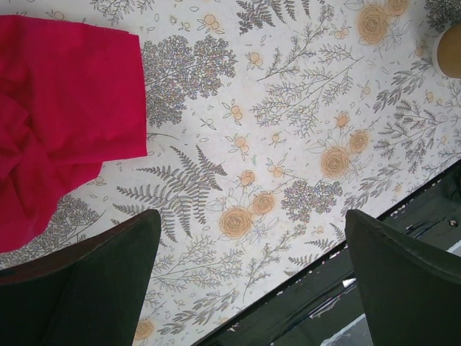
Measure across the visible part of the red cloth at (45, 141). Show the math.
Actual size ~ 19.3 cm
Endpoints: (45, 20), (45, 228)
Apparent size = 228 - 20 = 208 px
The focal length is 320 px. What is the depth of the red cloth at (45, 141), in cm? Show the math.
Distance from the camera = focal length * actual size / apparent size = 320 * 19.3 / 208 = 29.7 cm
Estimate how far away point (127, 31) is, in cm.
30.8
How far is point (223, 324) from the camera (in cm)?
41.8
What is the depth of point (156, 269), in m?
0.374
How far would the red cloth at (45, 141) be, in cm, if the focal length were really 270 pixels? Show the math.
Distance from the camera = focal length * actual size / apparent size = 270 * 19.3 / 208 = 25.1 cm
